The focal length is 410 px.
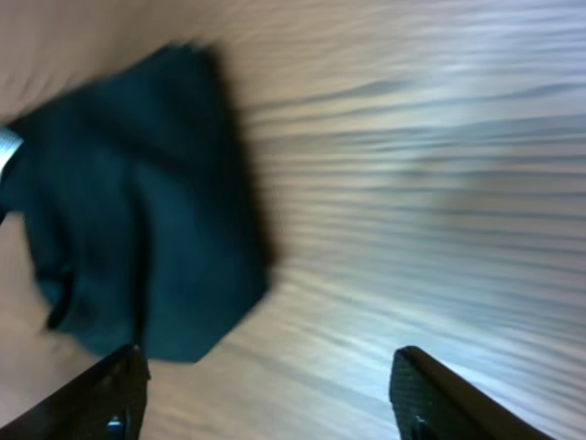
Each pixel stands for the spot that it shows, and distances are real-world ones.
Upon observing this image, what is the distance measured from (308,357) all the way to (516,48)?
0.212 m

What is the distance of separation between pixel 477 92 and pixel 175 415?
348mm

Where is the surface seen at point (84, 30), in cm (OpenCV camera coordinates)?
(-16.3, -14.8, 30.6)

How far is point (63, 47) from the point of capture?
322 mm

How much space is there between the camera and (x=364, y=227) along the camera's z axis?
9.31 inches

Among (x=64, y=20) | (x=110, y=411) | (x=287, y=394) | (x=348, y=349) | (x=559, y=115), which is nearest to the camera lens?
(x=110, y=411)

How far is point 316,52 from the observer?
0.740 feet

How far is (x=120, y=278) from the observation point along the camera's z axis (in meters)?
0.252

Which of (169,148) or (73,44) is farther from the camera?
(73,44)

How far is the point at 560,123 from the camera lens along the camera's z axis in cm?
18.3

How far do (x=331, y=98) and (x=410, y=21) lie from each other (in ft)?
0.176

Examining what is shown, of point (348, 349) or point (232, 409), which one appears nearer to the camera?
point (348, 349)

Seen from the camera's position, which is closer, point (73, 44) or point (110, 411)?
point (110, 411)

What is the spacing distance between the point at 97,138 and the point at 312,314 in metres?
0.172

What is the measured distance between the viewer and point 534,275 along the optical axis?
202mm

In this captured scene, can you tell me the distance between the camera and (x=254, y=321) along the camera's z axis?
0.958ft

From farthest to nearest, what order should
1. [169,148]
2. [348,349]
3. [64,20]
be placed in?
[64,20], [348,349], [169,148]

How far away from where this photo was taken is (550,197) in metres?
0.192

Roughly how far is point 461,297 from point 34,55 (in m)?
0.387

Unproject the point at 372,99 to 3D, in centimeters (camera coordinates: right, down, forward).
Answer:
(4.2, -6.4, 21.8)

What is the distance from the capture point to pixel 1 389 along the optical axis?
1.773ft

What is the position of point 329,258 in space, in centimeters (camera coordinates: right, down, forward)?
(2.2, 2.4, 25.2)

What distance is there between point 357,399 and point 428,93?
0.626 feet
